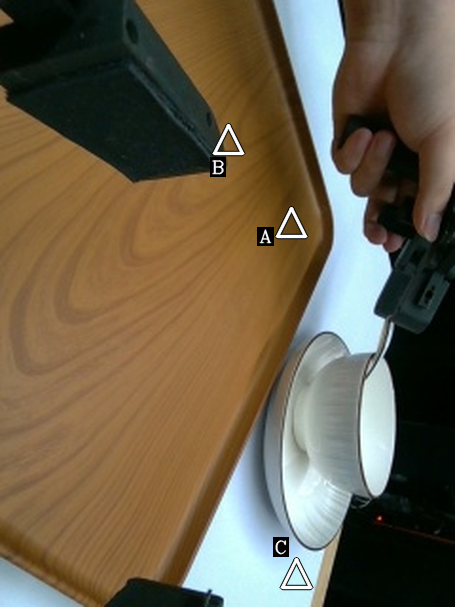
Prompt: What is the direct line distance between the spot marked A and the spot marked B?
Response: About 10.1 cm

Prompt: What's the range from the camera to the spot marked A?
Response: About 37.4 cm

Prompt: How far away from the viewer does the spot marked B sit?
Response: About 30.3 cm

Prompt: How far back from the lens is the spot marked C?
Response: About 36.0 cm

